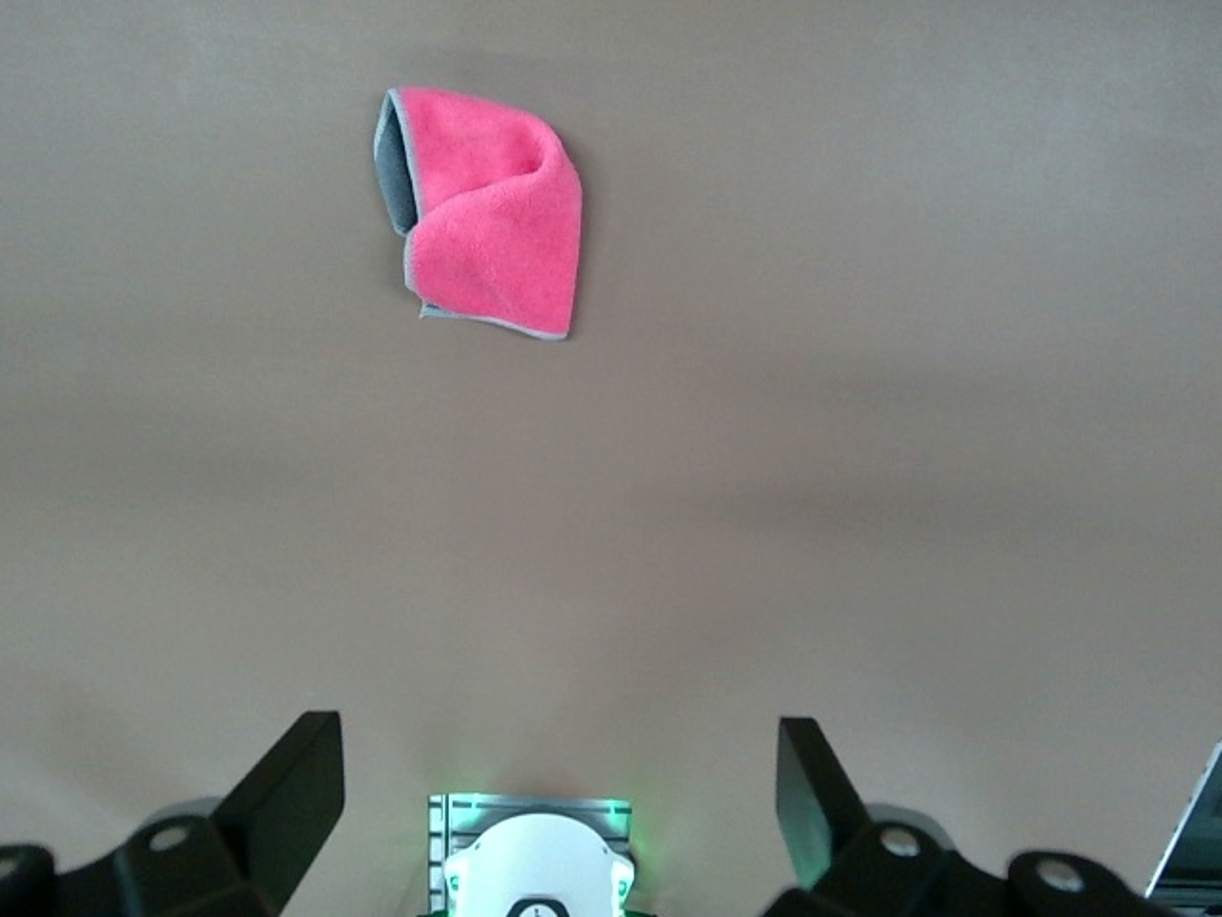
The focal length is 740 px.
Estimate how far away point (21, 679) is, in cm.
63.2
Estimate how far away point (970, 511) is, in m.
0.612
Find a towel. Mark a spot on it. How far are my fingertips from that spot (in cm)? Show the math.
Where the fingertips would meet: pixel (567, 730), depth ≈ 16.4 cm
Towel: pixel (478, 180), depth ≈ 50.0 cm
Forward = object depth - fingertip depth = 50.0 - 16.4 = 33.6 cm
Right of the fingertips ≈ -8.2 cm
Down from the fingertips ≈ -25.0 cm
Straight-line distance = √(forward² + right² + down²) = √(33.6² + (-8.2)² + (-25.0)²) = 42.7 cm
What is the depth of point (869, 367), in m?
0.567
